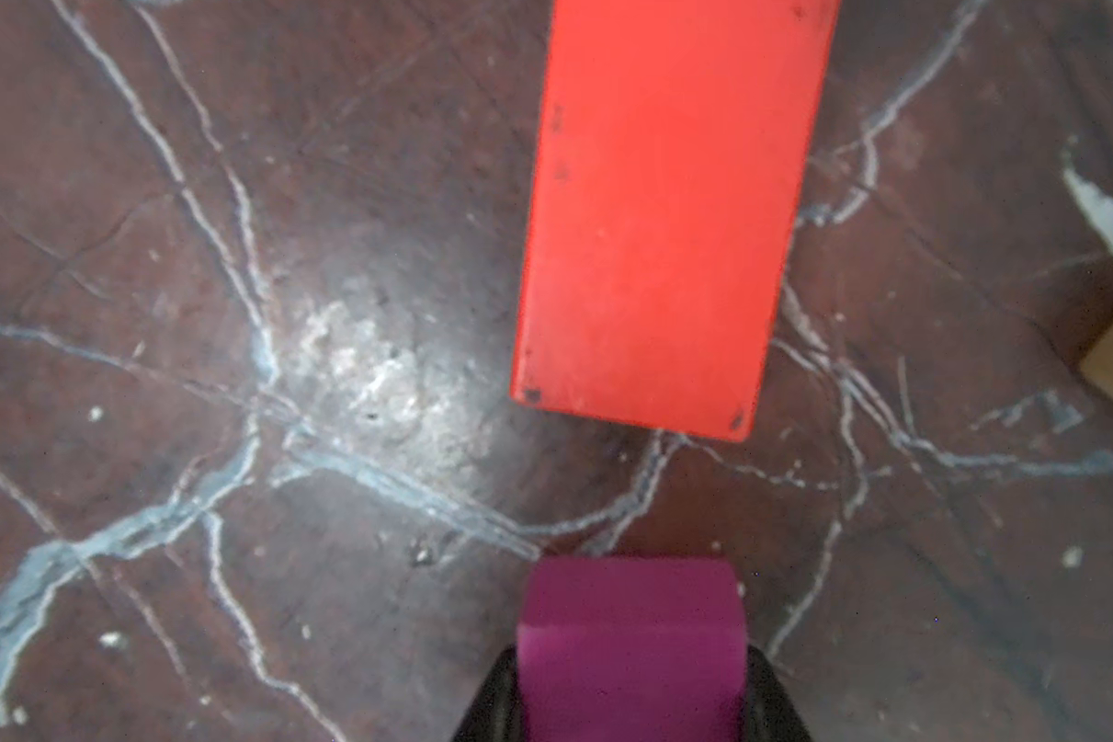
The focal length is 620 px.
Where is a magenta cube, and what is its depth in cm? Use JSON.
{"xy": [630, 630], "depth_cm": 7.9}
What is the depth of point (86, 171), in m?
0.084
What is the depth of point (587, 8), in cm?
6.4
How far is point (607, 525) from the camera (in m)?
0.093
